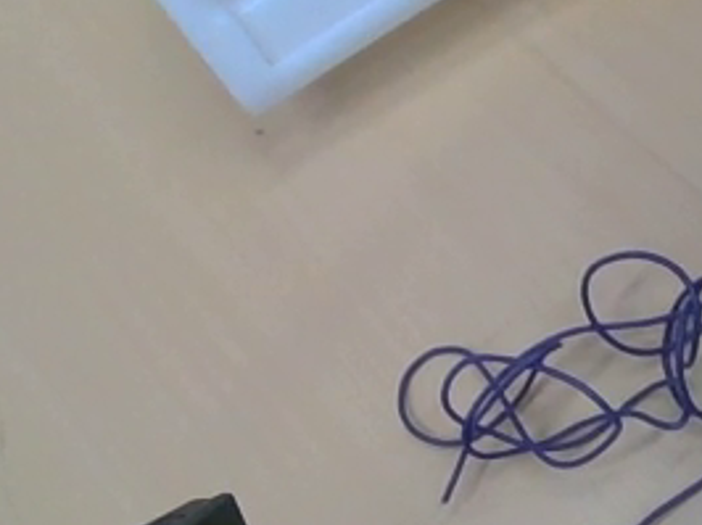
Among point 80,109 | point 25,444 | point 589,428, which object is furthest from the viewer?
point 80,109

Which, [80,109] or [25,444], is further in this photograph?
[80,109]

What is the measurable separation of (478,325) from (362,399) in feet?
0.139

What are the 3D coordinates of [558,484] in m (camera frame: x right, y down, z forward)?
(0.056, 0.060, 0.273)

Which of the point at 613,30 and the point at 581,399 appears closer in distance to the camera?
the point at 581,399

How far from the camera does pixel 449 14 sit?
33.4 cm

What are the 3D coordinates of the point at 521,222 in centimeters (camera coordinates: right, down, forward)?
(5.0, -1.2, 30.2)

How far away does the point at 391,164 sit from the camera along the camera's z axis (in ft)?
1.082

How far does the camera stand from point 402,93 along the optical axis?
0.335 m

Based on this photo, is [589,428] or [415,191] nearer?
[589,428]

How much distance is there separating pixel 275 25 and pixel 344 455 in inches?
4.92

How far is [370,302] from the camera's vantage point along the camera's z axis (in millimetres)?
320

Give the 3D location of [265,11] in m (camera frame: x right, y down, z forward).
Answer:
(-0.022, -0.070, 0.313)

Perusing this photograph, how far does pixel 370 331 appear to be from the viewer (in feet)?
1.040

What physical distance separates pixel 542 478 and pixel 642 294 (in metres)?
0.058

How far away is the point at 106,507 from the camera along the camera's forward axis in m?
0.349

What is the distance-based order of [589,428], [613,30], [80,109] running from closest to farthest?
[589,428], [613,30], [80,109]

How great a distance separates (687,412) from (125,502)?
0.612 feet

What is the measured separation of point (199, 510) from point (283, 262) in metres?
0.202

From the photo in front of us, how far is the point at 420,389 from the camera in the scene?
303 millimetres

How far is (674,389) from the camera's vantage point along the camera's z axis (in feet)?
0.853

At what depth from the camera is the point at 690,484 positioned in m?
0.255

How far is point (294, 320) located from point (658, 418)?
0.121 metres
